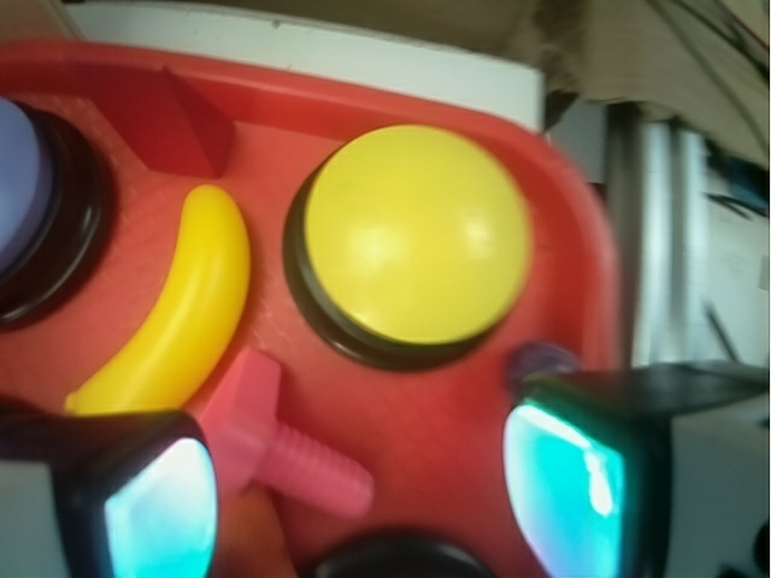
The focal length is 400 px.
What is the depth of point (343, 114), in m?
0.15
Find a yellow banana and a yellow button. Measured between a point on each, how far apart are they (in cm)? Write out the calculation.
Yellow banana: at (182, 319), depth: about 12.0 cm
Yellow button: at (416, 235), depth: about 11.6 cm
Difference in the image plane: about 7.5 cm
Depth difference = 12.0 - 11.6 = 0.4 cm
Total distance = sqrt(difference in the image plane^2 + depth difference^2) = sqrt(7.5^2 + 0.4^2) = 7.5 cm
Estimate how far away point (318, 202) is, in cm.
11.9
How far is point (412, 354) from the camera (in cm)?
12.6
